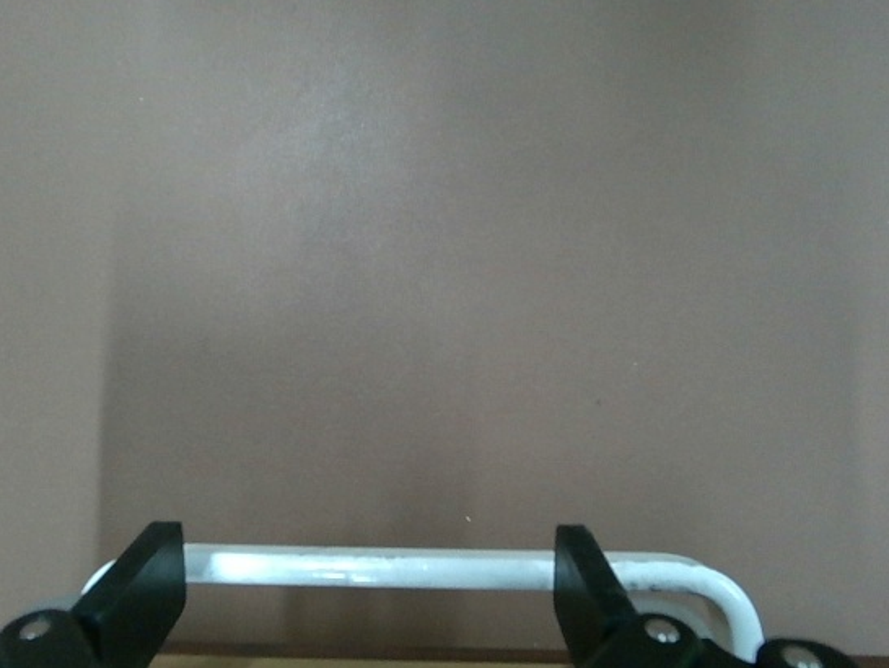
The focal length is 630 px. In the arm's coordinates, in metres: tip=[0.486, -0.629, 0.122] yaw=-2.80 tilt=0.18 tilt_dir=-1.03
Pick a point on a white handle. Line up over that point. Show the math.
White handle: pixel (437, 567)
Where the gripper would land: (369, 558)
Error right in the picture ≈ 0.018 m
Error up in the picture ≈ -0.002 m
Picture right, in the arm's axes = (cos(yaw), sin(yaw)) = (cos(-2.80), sin(-2.80)) = (-0.942, -0.335)
Picture up, in the arm's axes = (-sin(yaw), cos(yaw)) = (0.335, -0.942)
Move = error right · picture right + error up · picture up = 0.018 · (-0.942, -0.335) + (-0.002) · (0.335, -0.942) = (-0.018, -0.004) m
Target = tip + move = (0.486, -0.629) + (-0.018, -0.004) = (0.468, -0.633) m
Distance to move = √((-0.018)² + (-0.004)²) = 0.018 m
Lined up before the move (within 0.02 m)? 0.018 < 0.02, so yes
